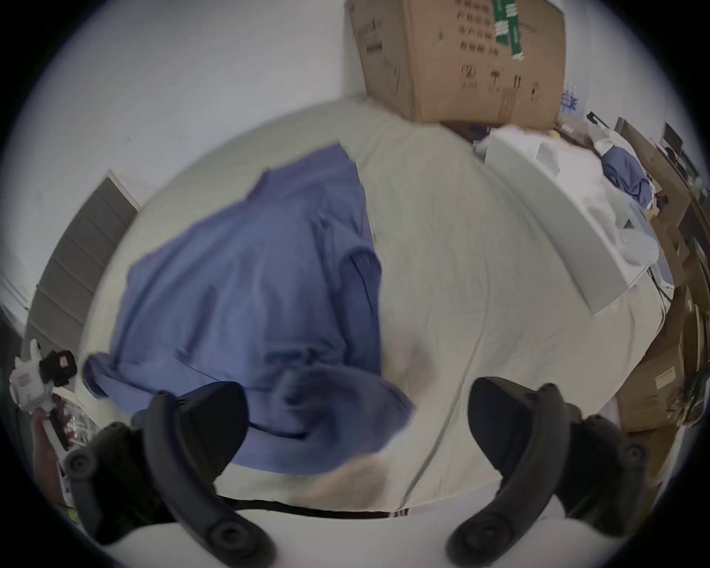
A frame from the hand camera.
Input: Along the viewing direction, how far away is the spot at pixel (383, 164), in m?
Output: That's 0.293 metres.
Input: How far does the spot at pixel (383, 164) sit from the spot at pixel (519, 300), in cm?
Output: Close to 26.6 centimetres.
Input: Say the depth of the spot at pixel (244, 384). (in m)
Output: I'd say 0.164 metres.
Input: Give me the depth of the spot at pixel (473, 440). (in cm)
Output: It's roughly 11.4 centimetres from the lens.
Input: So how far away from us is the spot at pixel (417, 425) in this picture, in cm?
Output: The camera is 13.1 centimetres from the spot at pixel (417, 425).
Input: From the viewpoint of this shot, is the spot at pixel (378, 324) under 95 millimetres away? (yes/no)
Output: No.
